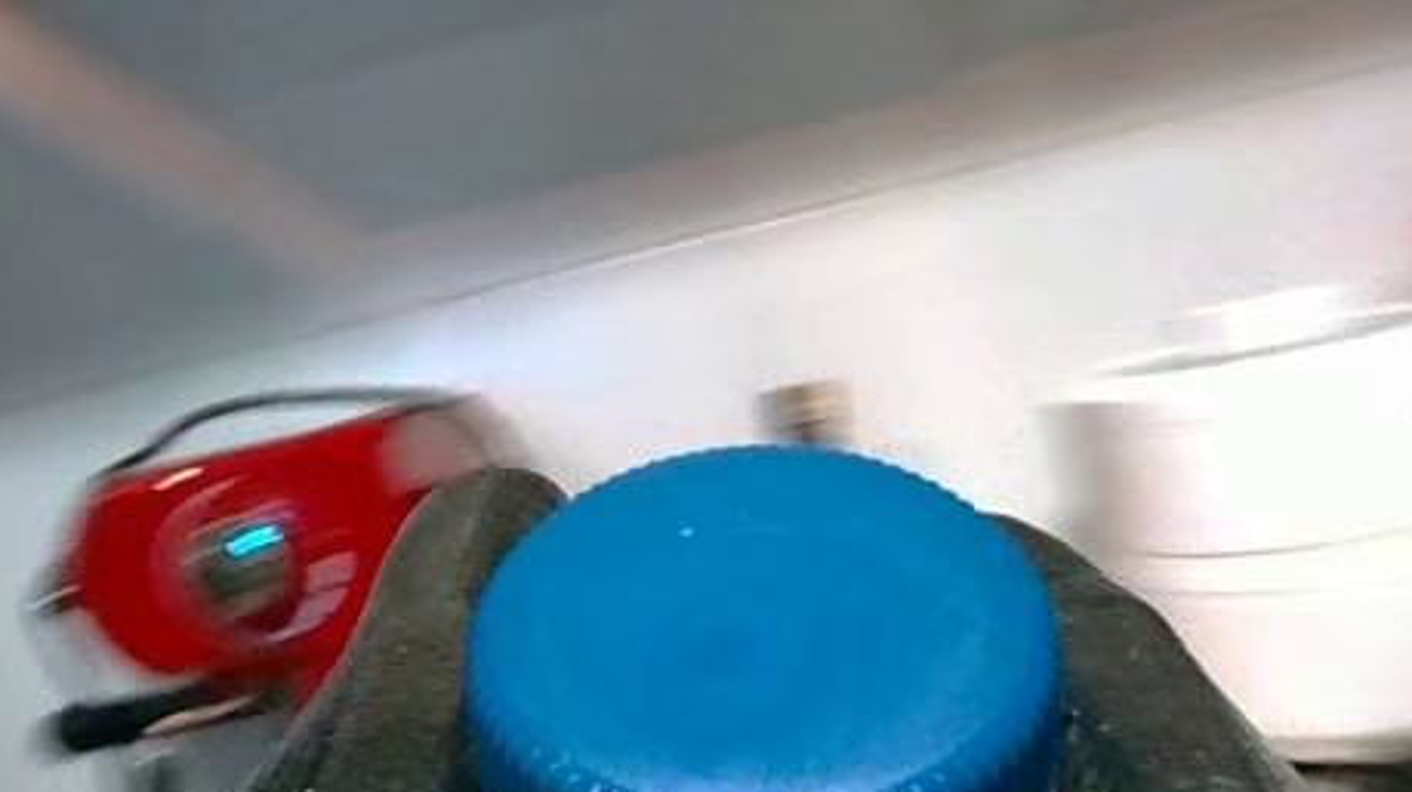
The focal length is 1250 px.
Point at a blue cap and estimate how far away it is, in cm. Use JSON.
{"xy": [763, 685], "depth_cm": 6.1}
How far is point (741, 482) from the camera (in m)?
0.073
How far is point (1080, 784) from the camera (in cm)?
6.5
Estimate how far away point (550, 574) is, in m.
0.068
